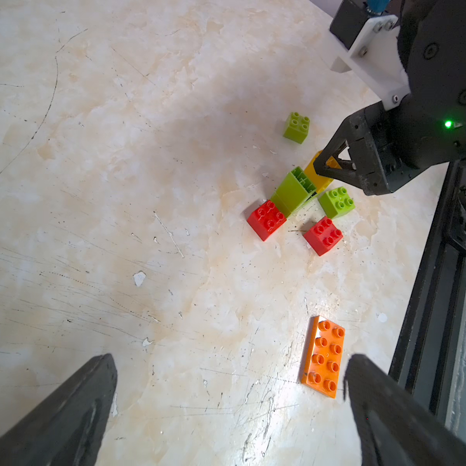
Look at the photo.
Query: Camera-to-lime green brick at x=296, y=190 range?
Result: Somewhere near 282 millimeters.
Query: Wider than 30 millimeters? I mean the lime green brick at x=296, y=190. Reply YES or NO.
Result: YES
